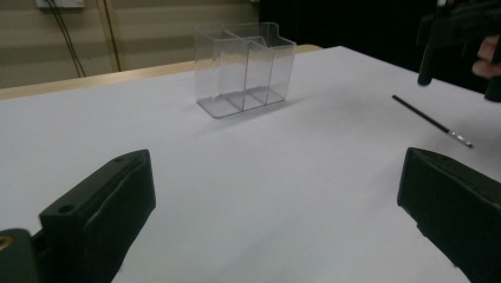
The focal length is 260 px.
Edge to edge, the organiser spans 13.0cm.
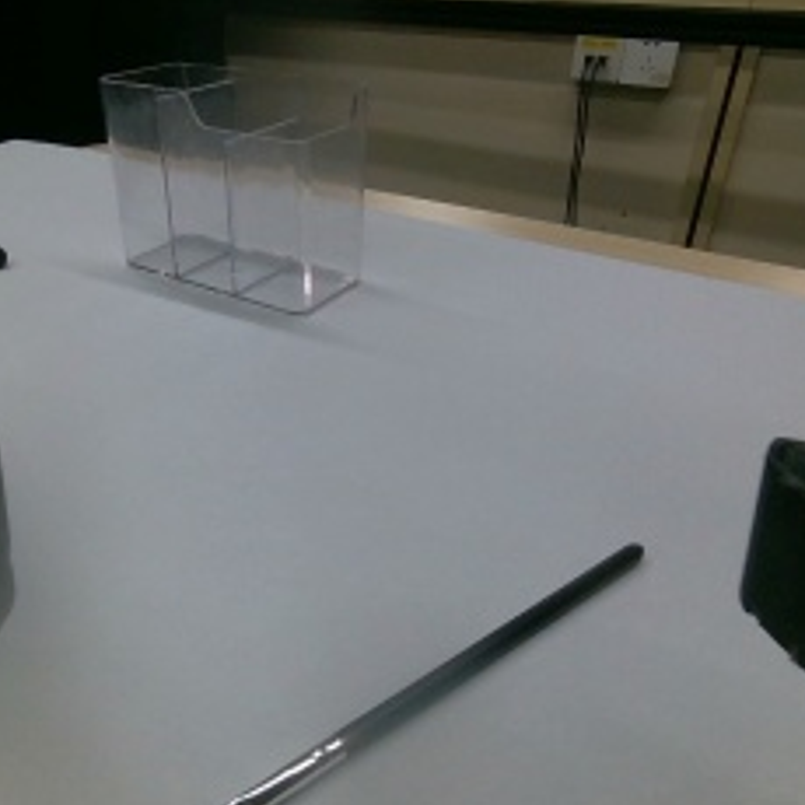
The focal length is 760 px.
Edge to edge, the organizer spans 13.2cm.
